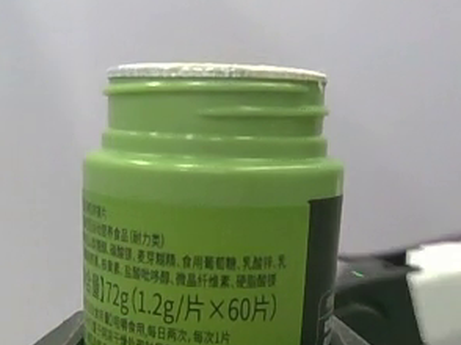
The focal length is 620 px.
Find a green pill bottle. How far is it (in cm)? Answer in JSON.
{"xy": [212, 206], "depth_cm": 9.5}
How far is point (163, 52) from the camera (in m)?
0.701
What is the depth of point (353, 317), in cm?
41.4
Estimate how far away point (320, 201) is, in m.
0.102
